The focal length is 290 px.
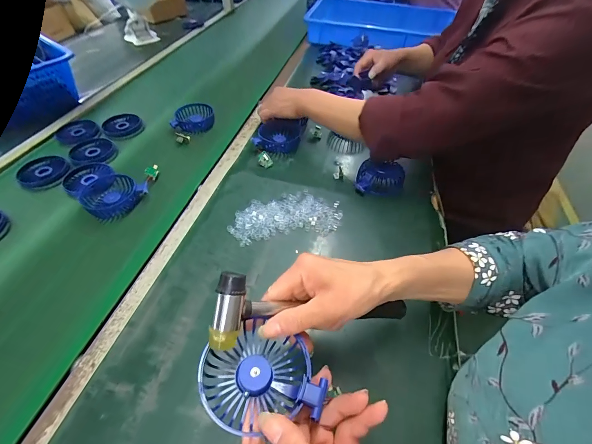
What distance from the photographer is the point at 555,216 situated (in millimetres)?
1468

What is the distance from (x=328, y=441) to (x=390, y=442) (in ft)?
0.417

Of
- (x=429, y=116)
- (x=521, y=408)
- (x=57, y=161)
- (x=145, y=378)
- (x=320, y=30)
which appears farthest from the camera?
(x=320, y=30)

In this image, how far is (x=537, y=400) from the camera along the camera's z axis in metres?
0.207

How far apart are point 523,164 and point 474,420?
50.2cm

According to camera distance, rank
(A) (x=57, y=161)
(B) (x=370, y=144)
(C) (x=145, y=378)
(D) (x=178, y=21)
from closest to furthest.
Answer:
(C) (x=145, y=378), (B) (x=370, y=144), (A) (x=57, y=161), (D) (x=178, y=21)

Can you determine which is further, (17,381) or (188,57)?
(188,57)

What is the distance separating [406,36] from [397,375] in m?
1.058

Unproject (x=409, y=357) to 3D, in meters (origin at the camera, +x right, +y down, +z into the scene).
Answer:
(0.142, 0.170, 0.360)

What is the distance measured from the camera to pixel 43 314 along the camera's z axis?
0.658 metres

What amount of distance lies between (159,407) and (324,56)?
1.014 meters

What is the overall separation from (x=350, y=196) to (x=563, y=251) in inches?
12.22

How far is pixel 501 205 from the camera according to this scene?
630 millimetres

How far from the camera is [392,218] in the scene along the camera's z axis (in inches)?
19.84

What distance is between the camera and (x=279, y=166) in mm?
586

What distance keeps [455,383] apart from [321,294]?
0.176m

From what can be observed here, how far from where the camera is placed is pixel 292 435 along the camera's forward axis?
0.640 feet

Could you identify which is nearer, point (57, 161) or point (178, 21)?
point (57, 161)

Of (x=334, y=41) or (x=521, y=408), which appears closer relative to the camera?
(x=521, y=408)

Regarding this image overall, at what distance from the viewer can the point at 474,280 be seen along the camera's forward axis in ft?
0.995

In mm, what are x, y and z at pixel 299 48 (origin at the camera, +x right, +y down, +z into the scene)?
(14, -687, 1135)

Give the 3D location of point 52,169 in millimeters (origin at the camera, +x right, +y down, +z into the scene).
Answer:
(-478, -104, 562)

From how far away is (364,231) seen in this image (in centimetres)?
48.3
